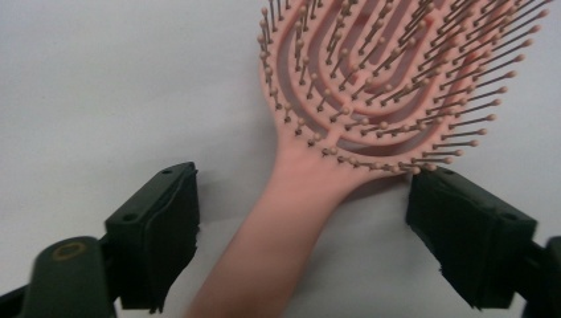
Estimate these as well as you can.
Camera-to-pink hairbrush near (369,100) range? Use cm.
8.1
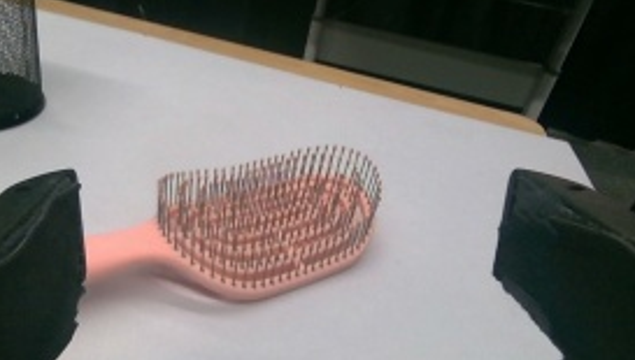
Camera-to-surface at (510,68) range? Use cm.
174.4
